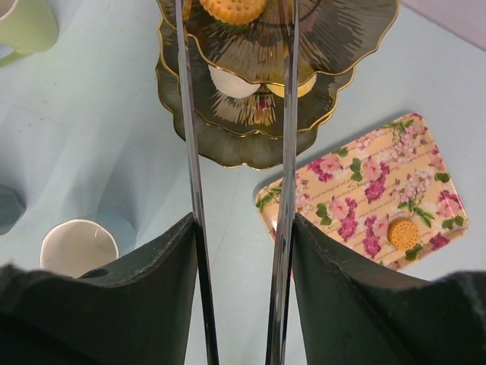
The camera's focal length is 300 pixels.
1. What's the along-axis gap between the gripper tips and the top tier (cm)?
12.4
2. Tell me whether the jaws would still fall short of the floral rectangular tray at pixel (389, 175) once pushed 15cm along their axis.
yes
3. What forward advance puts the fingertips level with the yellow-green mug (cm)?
27.5
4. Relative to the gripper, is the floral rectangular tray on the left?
no
